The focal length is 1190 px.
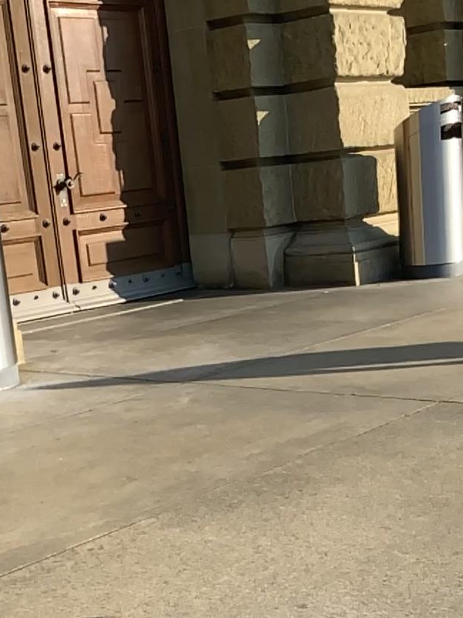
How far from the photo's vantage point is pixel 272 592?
271cm

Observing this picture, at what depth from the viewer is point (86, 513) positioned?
3424mm

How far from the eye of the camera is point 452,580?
8.79 feet

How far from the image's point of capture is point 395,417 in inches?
166

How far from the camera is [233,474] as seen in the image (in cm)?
369
